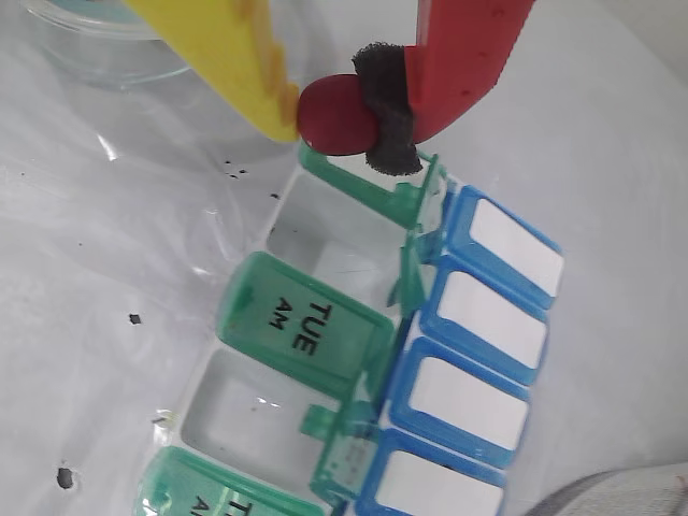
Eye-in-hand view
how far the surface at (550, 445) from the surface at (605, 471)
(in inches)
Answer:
1.1in
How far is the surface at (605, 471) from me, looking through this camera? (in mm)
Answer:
151mm
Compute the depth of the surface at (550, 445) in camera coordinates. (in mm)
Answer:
165mm
